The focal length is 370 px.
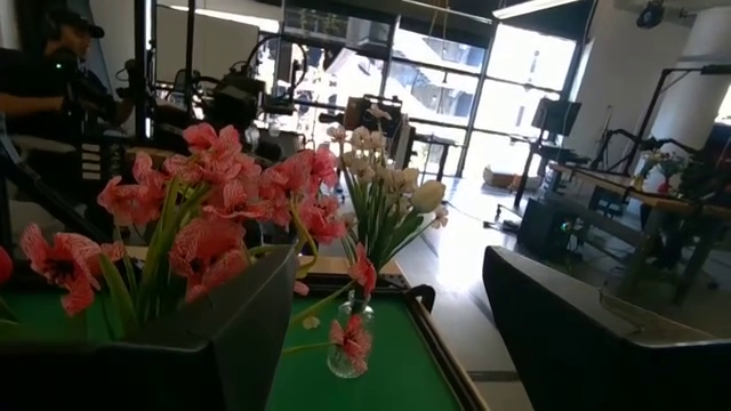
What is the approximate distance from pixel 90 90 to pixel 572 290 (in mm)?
2076

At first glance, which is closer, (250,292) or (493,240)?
(250,292)

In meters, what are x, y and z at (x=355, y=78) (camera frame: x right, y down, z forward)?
(-0.101, -1.580, 4.749)

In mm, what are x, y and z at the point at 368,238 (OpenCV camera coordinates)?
(6, 51, 518)

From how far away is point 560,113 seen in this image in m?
3.88

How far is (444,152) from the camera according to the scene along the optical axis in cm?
492.7

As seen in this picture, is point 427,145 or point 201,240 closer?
point 201,240

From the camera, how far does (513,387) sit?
1779 mm

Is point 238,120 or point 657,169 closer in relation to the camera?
point 238,120

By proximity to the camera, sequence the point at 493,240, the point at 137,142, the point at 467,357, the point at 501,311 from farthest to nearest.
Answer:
the point at 493,240 → the point at 467,357 → the point at 137,142 → the point at 501,311

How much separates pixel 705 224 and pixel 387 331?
3388 millimetres

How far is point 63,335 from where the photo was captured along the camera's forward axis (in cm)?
54.4

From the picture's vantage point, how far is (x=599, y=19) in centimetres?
445.6

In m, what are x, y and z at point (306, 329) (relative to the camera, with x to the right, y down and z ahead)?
(-0.100, 0.224, 0.651)

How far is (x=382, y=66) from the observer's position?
4.79 meters

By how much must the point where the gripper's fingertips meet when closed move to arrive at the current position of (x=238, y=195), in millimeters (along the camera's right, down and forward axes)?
(-77, -22, 88)

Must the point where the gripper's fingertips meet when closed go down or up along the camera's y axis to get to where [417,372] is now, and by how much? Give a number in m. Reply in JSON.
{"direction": "down", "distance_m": 0.256}

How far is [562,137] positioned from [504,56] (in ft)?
5.30

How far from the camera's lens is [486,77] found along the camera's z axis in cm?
495.9

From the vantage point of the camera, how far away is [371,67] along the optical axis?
476.7 centimetres

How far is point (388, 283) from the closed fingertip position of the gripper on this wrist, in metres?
0.73

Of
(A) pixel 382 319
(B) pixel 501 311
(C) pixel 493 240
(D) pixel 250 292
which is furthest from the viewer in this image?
(C) pixel 493 240

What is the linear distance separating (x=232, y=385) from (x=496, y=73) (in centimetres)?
549.6

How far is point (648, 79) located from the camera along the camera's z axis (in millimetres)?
4183

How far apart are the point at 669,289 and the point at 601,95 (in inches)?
98.04

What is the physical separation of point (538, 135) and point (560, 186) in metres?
0.64

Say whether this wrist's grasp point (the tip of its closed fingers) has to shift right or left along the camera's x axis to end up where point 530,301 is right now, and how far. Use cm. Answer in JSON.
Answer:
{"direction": "right", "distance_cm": 2.8}
